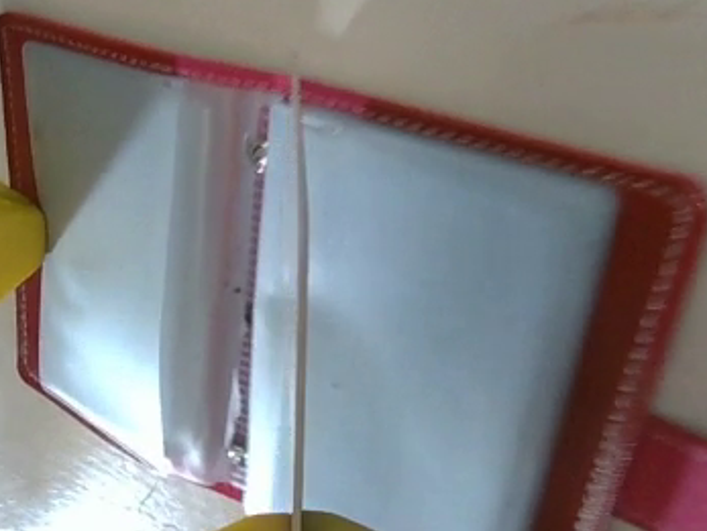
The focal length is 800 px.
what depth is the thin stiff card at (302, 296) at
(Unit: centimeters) ~15.6 cm.
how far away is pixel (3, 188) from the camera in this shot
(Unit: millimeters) ~195 mm.
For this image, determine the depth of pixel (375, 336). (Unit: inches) ~5.9 in.
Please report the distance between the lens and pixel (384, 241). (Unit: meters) ~0.142 m.
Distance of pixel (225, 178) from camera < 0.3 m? Yes.
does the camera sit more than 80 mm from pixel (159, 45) Yes.
